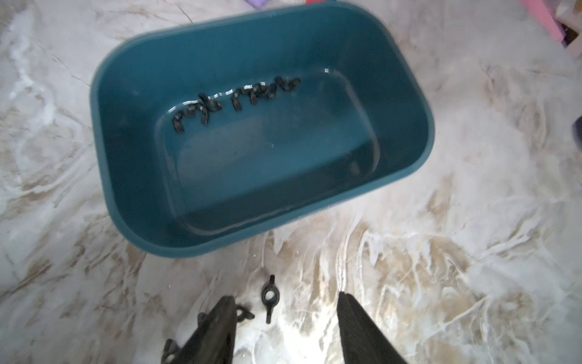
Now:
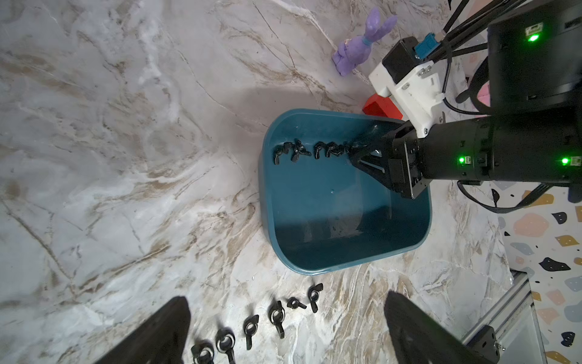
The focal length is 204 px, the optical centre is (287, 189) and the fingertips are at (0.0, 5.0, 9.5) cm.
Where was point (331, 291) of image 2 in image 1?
[302, 285]
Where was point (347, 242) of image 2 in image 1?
[304, 205]
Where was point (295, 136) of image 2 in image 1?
[196, 92]
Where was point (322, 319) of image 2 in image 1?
[295, 332]
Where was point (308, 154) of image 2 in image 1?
[220, 108]
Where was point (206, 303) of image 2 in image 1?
[105, 333]
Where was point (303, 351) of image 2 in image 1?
out of view
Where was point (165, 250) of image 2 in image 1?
[45, 271]
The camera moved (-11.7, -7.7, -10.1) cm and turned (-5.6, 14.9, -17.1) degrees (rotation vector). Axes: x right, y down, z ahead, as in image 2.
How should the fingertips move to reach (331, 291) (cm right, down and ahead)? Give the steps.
Same point in image 1: (302, 285)
Lens distortion: small
Without the rotation = (302, 285) rotated by (5.6, -14.9, 17.1) degrees = (224, 257)
Disparity in x = 224 - 331 = -107 px
Pixels from centre = 224 - 287 = -63 px
Depth = (focal length * move right - pixels from centre * move ahead) / disparity = (204 * (-11.7) - (-63) * (-10.1)) / (-107) = (-2386.8 - 636.3) / (-107) = -3023.1 / (-107) = 28.3 cm
Right of the camera ~ 6.1 cm
Down from the camera ~ 13.2 cm
Offset = (right, down, depth) - fingertips = (6.1, 13.2, 28.3) - (0.0, 5.0, 9.5) = (6.1, 8.2, 18.8) cm
Between the fingers? no
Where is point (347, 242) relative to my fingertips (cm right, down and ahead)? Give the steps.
Same point in image 1: (304, 205)
Lens distortion: small
Without the rotation = (304, 205) rotated by (5.6, -14.9, 17.1) degrees = (249, 182)
Disparity in x = 249 - 347 = -98 px
Pixels from centre = 249 - 287 = -38 px
Depth = (focal length * move right - pixels from centre * move ahead) / disparity = (204 * (-11.7) - (-38) * (-10.1)) / (-98) = (-2386.8 - 383.8) / (-98) = -2770.6 / (-98) = 28.3 cm
Right of the camera ~ 8.3 cm
Down from the camera ~ 6.9 cm
Offset = (right, down, depth) - fingertips = (8.3, 6.9, 28.3) - (0.0, 5.0, 9.5) = (8.3, 1.9, 18.8) cm
Between the fingers? no
